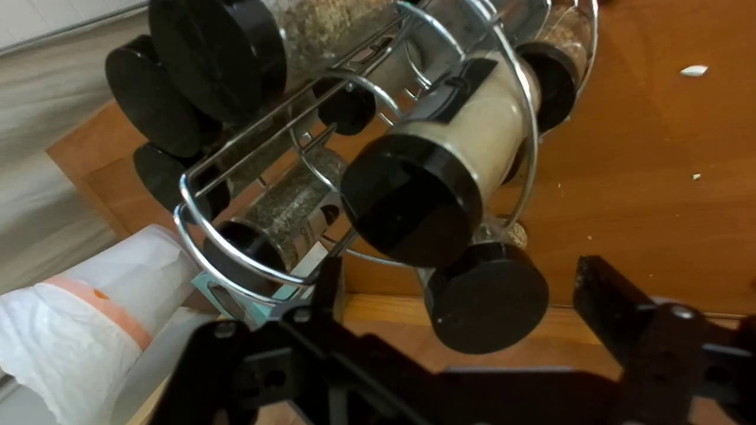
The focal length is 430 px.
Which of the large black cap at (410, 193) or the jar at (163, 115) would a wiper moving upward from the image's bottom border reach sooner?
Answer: the large black cap
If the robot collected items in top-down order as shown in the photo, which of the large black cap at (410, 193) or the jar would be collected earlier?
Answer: the jar
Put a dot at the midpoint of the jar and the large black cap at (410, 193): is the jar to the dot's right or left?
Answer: left
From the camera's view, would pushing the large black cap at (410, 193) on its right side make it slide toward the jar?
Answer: yes
